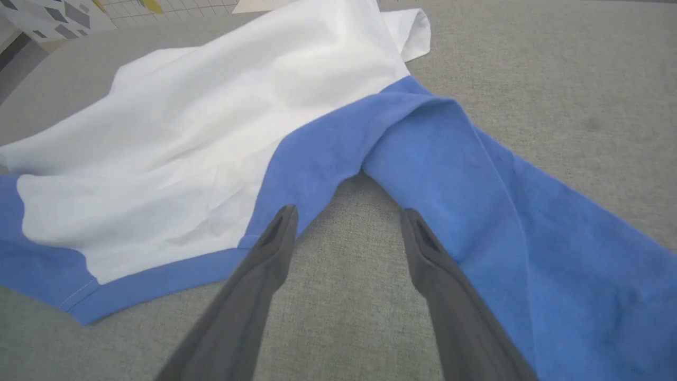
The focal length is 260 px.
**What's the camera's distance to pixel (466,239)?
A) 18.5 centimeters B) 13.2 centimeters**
B

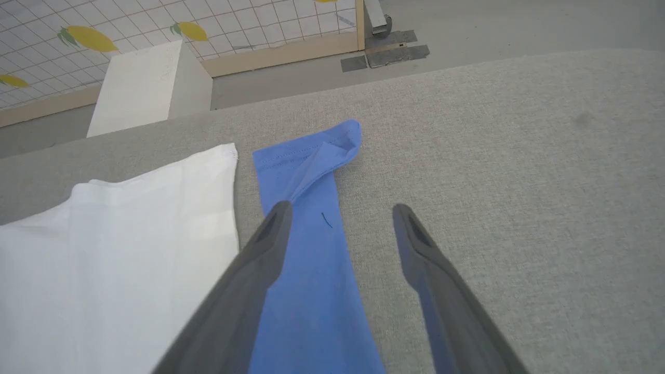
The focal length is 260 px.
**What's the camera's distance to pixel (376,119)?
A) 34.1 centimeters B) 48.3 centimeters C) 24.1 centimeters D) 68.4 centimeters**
C

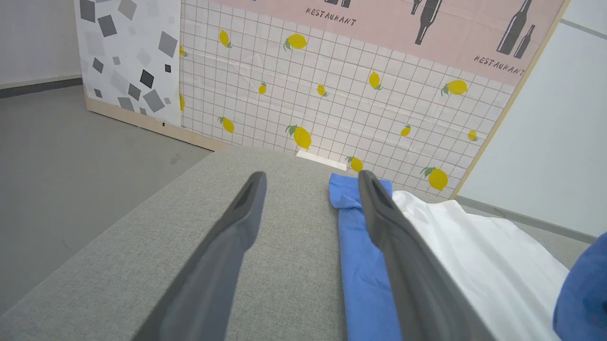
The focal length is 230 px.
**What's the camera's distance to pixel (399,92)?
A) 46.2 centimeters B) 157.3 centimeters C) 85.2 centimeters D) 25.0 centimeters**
C

